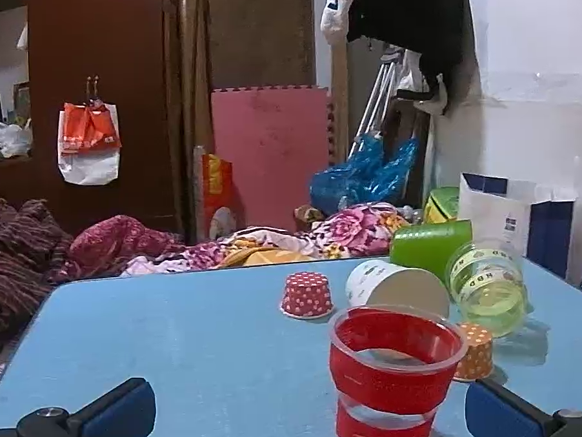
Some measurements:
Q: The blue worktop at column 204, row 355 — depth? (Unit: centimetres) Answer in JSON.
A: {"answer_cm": 37.9}
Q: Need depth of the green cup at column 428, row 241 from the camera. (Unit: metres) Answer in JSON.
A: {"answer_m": 0.476}
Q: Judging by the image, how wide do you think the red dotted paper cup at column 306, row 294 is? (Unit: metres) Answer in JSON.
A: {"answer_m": 0.045}
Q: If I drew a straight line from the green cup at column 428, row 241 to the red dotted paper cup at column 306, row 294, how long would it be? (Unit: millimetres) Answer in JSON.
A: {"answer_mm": 138}
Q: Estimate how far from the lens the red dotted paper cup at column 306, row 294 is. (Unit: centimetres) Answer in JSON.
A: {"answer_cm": 43.6}
